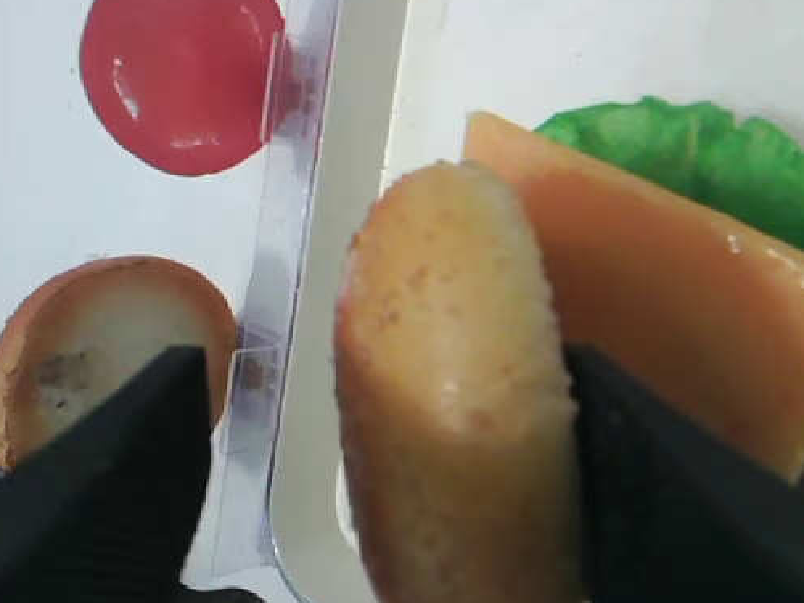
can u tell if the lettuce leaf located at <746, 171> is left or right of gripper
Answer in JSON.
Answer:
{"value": "right"}
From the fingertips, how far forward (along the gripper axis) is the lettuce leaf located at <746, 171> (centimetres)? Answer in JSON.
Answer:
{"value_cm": 5.9}
